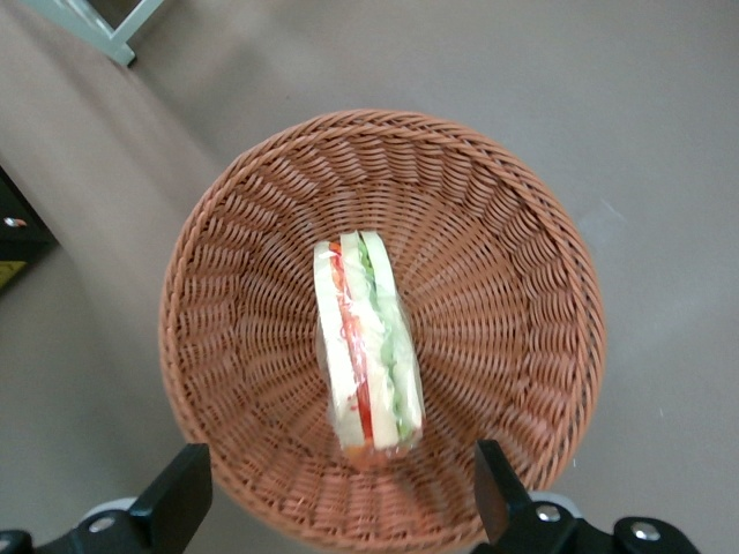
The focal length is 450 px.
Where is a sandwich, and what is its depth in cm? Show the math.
Position in the image: (366, 347)
Edge pixels: (326, 350), (411, 339)
Size in pixels = sqrt((411 - 326)^2 + (350 - 339)^2) = 86 px
Real size ≈ 4.9 cm
Distance = focal length * real size / size in pixels = 450 * 4.9 / 86 = 25.6 cm
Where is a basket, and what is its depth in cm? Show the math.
Position in the image: (508, 231)
Edge pixels: (159, 332), (605, 332)
Size in pixels = 605 - 159 = 446 px
Real size ≈ 29.2 cm
Distance = focal length * real size / size in pixels = 450 * 29.2 / 446 = 29.5 cm
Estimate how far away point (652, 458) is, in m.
0.325
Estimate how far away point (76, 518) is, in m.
0.385
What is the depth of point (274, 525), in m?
0.304
